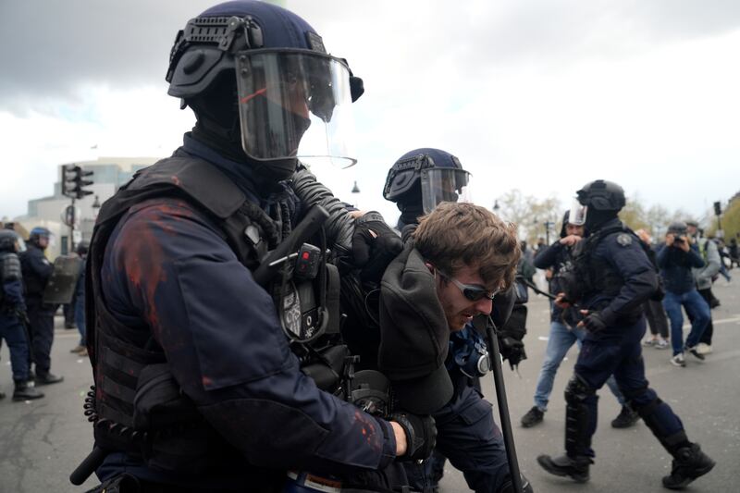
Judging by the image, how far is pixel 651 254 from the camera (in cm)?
603

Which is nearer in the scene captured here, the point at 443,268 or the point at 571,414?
the point at 443,268

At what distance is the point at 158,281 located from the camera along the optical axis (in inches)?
45.3

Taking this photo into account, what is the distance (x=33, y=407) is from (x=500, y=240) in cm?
576

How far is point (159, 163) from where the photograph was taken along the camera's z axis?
1445 millimetres

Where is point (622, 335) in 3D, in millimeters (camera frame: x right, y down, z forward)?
(1755, 618, 3820)

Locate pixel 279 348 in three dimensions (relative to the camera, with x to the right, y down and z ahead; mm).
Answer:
(-198, 223, 1204)

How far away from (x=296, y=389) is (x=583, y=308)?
139 inches

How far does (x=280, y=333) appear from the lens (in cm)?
122

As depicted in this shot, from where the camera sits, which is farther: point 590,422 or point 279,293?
point 590,422

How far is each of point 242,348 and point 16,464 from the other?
162 inches

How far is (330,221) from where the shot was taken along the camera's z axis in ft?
6.49

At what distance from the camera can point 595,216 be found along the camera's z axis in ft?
14.0

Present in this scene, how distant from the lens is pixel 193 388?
1.15 m

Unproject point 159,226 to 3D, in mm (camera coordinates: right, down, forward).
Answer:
(-458, -44, 1195)

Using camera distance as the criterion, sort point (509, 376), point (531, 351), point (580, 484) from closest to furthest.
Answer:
1. point (580, 484)
2. point (509, 376)
3. point (531, 351)

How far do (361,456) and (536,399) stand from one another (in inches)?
158

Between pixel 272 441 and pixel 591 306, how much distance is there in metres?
3.47

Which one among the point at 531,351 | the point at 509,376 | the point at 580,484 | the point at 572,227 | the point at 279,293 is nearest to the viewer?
the point at 279,293

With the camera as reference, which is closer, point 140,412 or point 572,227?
point 140,412

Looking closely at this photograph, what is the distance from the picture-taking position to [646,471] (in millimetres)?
3865

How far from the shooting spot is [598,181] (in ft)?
14.3

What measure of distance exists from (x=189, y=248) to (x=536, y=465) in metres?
3.66
